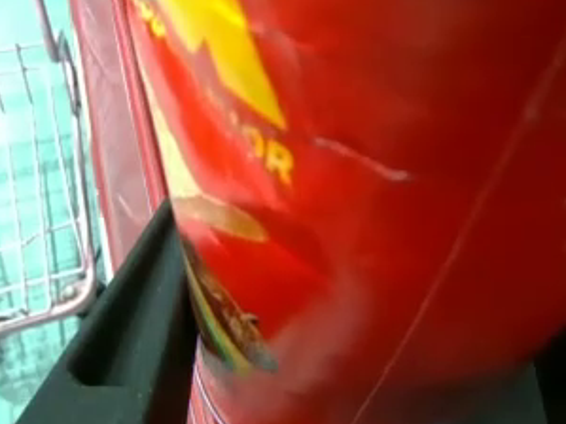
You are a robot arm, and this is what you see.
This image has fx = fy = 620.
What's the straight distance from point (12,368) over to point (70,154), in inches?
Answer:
16.5
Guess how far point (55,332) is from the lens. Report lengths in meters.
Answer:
1.077
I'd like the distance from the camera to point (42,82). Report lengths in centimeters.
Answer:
129.0
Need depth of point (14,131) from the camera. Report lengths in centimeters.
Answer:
126.7
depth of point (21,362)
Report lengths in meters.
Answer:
1.055
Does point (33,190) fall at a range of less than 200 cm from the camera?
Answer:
yes
